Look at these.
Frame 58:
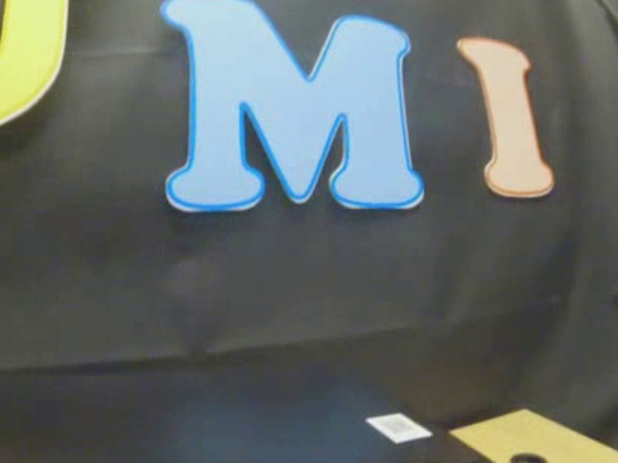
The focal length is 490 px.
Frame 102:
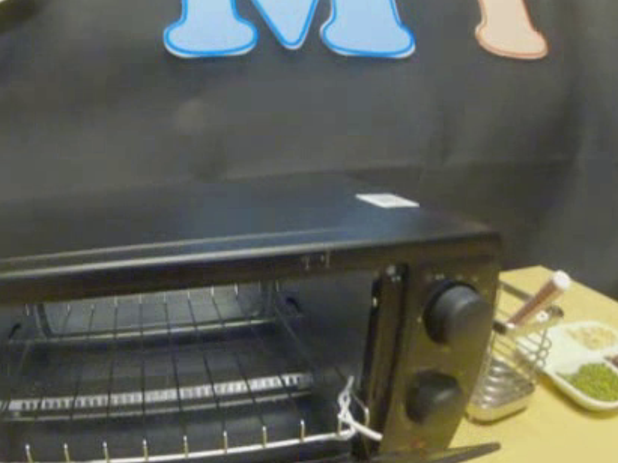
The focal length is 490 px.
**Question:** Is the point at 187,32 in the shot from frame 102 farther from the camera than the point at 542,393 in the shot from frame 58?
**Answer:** No.

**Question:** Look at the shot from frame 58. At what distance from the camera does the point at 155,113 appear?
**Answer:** 51.9 cm.

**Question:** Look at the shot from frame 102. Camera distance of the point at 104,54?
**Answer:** 49.9 cm.

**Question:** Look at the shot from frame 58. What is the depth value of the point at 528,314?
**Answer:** 76.1 cm.

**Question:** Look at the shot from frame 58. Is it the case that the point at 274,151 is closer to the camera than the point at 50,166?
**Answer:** No.

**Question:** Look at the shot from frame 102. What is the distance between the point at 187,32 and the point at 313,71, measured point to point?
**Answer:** 16.8 cm.

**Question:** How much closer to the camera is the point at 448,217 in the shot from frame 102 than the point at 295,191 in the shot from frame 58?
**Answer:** 28.1 cm.

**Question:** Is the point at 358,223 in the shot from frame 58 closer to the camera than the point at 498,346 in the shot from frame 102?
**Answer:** No.

